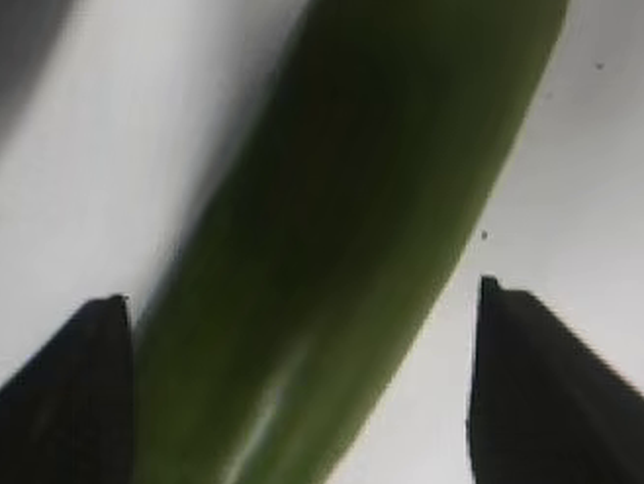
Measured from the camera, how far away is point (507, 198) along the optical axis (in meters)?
0.183

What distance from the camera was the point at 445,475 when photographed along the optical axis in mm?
198

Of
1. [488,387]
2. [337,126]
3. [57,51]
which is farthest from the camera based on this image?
[57,51]

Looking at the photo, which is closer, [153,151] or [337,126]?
[337,126]

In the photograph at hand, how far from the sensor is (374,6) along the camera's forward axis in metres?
0.151

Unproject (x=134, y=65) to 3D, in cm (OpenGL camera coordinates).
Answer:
(-3.8, 3.6, -19.2)

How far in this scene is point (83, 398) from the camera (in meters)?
0.097

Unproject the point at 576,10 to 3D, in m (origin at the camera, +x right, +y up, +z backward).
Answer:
(0.047, 0.042, -0.174)

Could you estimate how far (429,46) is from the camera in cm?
14.9

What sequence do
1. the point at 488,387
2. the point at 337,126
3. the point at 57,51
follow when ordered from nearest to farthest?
the point at 488,387 → the point at 337,126 → the point at 57,51

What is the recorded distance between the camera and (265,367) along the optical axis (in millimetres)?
163

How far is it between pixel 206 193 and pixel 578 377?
0.112 metres

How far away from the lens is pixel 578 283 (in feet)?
0.605

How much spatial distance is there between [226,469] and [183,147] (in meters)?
0.064

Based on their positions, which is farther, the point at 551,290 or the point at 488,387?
the point at 551,290

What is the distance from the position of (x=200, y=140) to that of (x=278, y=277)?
0.149 ft

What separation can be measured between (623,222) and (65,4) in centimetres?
11.7

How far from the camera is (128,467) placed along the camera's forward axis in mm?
118

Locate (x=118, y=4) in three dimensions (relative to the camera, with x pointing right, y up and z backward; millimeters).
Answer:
(-41, 48, -189)

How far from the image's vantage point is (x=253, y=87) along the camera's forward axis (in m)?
0.188

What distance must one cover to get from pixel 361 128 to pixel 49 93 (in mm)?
77

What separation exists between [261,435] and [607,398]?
0.275 feet

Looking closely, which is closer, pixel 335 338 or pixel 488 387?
pixel 488 387
